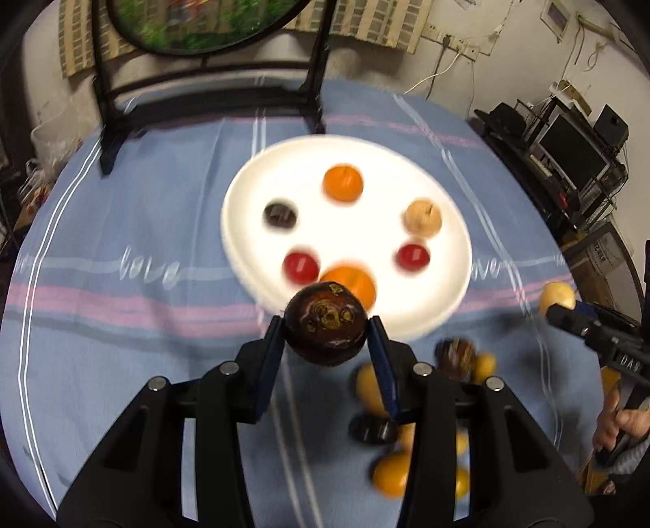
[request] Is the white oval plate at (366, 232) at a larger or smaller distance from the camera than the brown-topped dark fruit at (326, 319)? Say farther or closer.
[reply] Farther.
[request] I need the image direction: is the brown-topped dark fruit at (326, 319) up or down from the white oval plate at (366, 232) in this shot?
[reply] Down.
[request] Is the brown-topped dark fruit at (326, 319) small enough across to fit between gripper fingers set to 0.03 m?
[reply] Nope.
